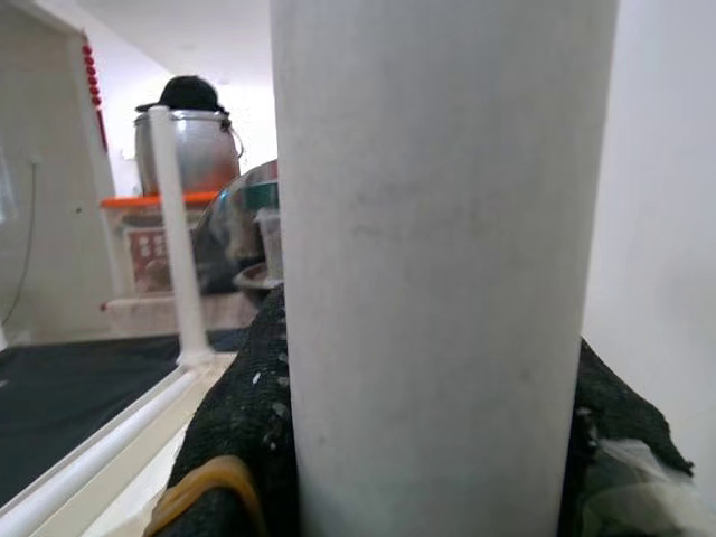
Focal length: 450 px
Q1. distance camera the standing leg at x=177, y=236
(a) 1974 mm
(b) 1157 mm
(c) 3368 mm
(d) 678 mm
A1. (d) 678 mm

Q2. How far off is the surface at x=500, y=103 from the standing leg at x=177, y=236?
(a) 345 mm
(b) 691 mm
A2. (b) 691 mm

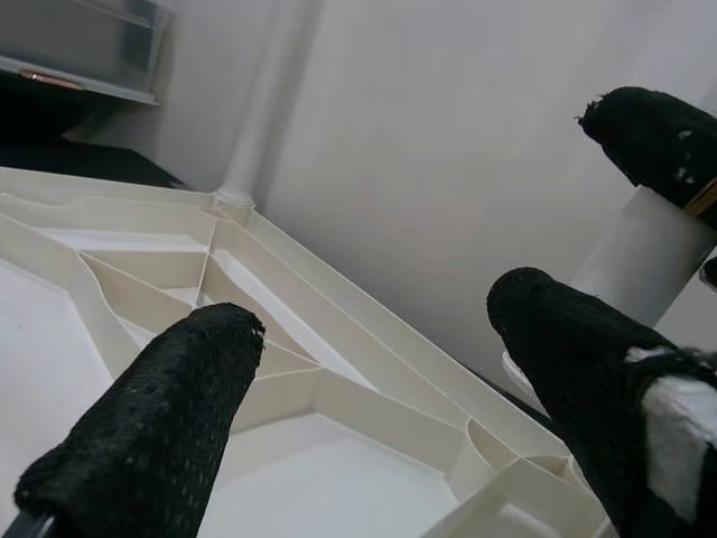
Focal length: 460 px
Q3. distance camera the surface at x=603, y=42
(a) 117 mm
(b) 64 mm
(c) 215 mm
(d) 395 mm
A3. (d) 395 mm

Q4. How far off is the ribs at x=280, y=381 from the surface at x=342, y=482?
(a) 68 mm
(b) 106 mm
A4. (a) 68 mm

